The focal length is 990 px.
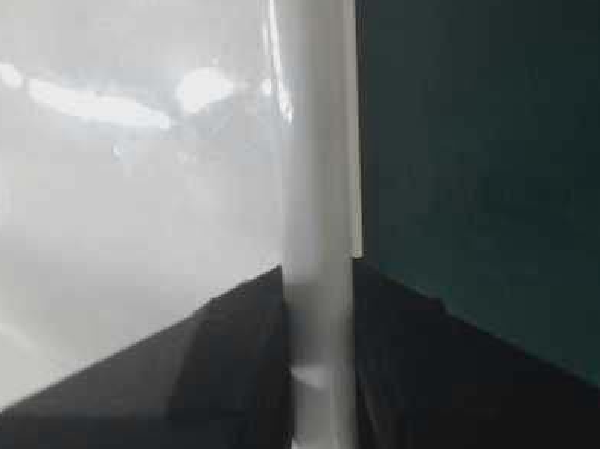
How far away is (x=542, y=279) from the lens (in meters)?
0.157

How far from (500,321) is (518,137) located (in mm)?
33

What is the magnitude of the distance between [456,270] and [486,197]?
1.6cm

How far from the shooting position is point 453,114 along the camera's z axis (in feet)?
0.513

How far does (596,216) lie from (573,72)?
0.073ft

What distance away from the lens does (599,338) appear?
0.510 feet

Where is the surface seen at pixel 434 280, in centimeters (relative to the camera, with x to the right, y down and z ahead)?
(2.3, 1.0, 17.2)

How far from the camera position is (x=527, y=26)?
0.466 ft

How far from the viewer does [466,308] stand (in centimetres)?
17.0

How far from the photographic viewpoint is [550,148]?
14.7cm

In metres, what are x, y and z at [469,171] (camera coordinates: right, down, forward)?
(0.027, -0.008, 0.158)

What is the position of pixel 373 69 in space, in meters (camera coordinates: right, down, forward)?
(0.012, -0.025, 0.163)

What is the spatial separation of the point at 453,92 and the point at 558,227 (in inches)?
1.04

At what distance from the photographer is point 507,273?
0.528 ft

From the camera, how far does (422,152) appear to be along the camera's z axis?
0.163 meters

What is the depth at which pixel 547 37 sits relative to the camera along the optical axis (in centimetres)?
14.1
